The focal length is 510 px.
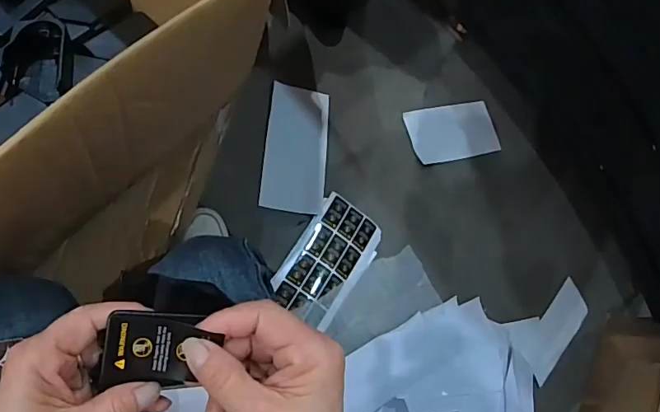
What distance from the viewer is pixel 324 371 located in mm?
225

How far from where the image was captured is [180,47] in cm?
31.0

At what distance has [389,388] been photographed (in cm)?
81.9

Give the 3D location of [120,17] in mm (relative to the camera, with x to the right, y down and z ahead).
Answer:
(-221, -222, 515)

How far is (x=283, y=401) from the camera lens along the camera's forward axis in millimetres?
222

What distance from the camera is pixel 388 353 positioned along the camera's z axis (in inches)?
33.26

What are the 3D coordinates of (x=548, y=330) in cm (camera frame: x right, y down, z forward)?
(49.8, 24.1, 102.4)

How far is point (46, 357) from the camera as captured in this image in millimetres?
194

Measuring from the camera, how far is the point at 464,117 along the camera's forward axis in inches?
41.30

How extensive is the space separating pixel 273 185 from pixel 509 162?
53.7 cm

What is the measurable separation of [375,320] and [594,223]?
61.5 cm

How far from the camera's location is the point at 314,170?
2.907ft

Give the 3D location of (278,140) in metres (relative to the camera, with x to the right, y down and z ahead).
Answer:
(-0.087, -0.114, 0.881)

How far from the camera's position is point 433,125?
100.7 cm
